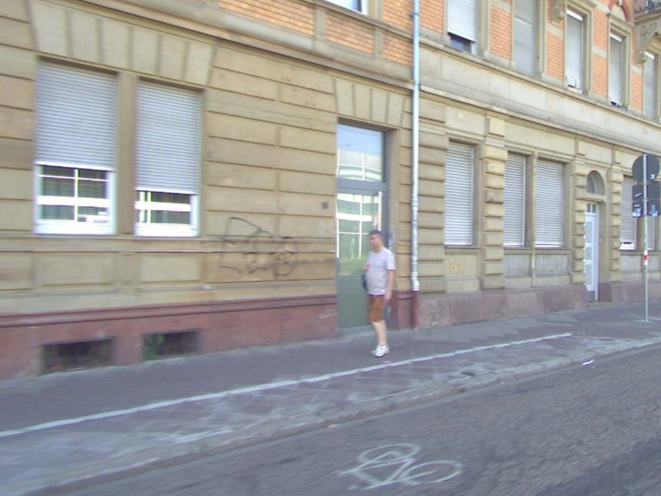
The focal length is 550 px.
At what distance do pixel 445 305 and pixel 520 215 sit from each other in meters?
3.31

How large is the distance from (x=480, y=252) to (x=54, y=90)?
7.66 metres

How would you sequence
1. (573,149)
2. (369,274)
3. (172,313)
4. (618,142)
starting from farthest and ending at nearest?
(618,142)
(573,149)
(369,274)
(172,313)

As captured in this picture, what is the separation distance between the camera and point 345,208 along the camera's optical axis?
10.3 metres

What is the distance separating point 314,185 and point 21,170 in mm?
3752

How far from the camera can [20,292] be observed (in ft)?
20.3

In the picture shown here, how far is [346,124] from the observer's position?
9.13 m

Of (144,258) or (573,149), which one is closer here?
(144,258)

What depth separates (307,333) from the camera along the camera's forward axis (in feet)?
27.0

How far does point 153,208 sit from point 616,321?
349 inches

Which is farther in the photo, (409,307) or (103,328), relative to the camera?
(409,307)

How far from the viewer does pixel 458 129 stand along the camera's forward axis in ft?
33.8

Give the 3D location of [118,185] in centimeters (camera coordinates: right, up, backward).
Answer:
(-250, 71, -677)

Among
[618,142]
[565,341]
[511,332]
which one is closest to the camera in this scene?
[565,341]

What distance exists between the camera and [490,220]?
35.3 feet

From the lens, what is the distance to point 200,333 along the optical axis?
23.8 ft

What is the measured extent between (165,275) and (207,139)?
1778 millimetres

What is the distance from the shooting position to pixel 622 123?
14085mm

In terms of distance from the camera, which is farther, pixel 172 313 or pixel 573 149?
pixel 573 149

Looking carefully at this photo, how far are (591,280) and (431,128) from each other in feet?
22.8

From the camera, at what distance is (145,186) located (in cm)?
715

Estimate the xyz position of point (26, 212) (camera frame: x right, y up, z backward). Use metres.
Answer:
(-3.25, 0.37, -6.20)

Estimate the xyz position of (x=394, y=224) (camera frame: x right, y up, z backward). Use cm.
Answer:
(111, 39, -947)
